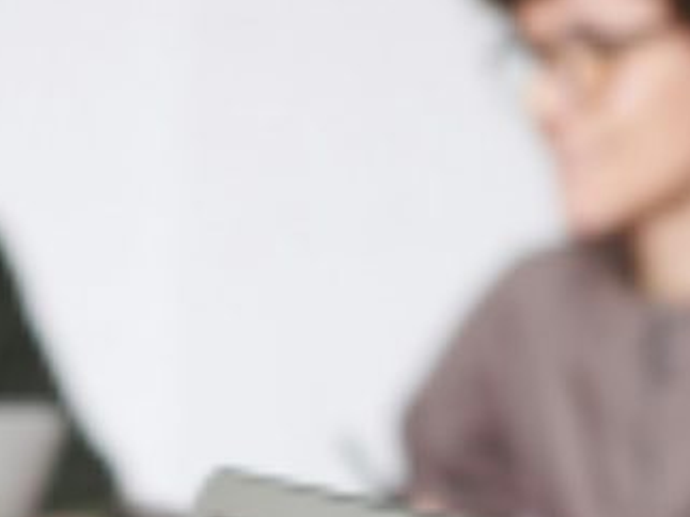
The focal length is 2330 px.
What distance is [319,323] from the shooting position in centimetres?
519

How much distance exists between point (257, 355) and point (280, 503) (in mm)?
4346

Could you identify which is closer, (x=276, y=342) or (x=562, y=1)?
(x=562, y=1)

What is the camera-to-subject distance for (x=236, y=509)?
92 centimetres

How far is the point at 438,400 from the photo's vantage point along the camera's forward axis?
2.45 metres

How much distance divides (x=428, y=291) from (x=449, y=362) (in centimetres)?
265

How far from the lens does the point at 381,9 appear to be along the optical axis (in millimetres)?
5162

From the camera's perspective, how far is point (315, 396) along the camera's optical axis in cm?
518

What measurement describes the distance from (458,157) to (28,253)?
99cm

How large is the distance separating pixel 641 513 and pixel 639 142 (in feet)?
1.17

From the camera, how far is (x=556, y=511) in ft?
7.47

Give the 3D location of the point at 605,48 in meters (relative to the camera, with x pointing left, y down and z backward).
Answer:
(-0.25, -0.20, -2.31)

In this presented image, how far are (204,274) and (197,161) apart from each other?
0.25 m

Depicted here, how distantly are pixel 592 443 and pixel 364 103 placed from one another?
294 cm

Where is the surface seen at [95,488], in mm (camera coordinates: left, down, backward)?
(222, 204, -2058)

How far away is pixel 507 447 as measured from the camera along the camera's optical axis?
7.92 ft

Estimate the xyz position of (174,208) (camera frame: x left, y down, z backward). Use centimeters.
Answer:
(39, -11, -526)

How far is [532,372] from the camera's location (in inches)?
92.5

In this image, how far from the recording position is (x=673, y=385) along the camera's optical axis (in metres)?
2.25

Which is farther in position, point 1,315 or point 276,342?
point 276,342
